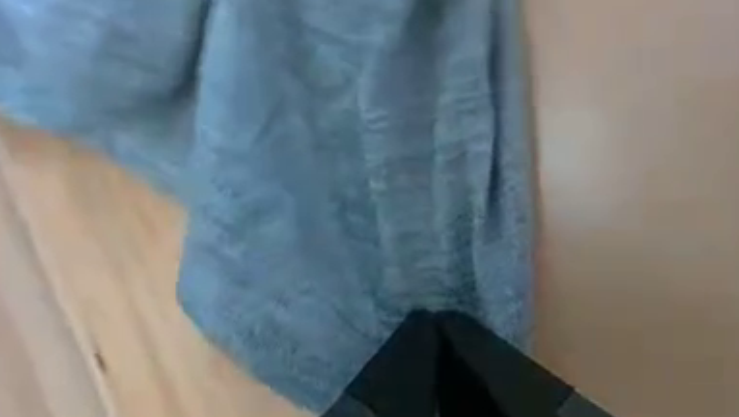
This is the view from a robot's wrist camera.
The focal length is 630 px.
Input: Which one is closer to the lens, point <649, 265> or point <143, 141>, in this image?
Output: point <649, 265>
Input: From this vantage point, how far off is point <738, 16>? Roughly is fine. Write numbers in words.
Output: three inches
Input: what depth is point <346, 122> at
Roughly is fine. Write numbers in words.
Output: five inches
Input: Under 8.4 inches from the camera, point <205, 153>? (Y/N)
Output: Y
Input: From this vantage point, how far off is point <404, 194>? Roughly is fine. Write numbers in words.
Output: four inches
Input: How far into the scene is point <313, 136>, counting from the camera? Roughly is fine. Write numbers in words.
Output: five inches
